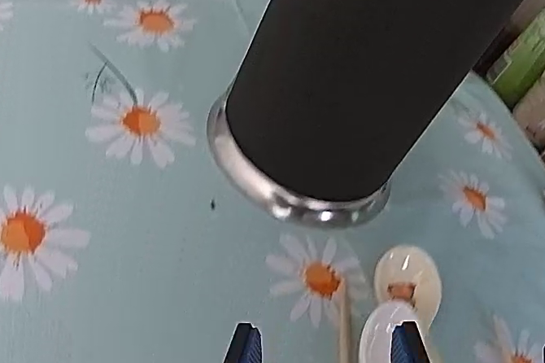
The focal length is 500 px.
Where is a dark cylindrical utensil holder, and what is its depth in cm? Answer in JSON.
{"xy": [378, 15], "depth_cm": 19.1}
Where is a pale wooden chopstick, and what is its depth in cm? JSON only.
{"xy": [342, 343], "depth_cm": 23.5}
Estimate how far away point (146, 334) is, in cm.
19.7
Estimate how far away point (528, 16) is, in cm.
45.0
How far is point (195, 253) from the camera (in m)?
0.23
